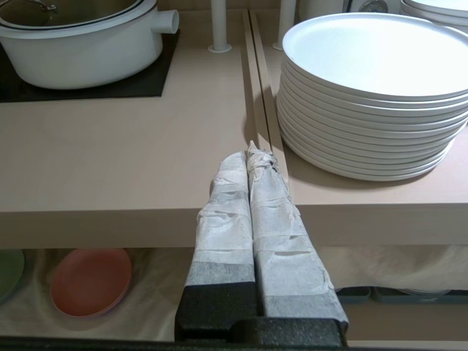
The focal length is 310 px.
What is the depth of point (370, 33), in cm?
42.5
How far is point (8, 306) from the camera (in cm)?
73.3
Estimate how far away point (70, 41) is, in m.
0.525
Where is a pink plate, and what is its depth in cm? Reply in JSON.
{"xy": [94, 271], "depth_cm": 77.8}
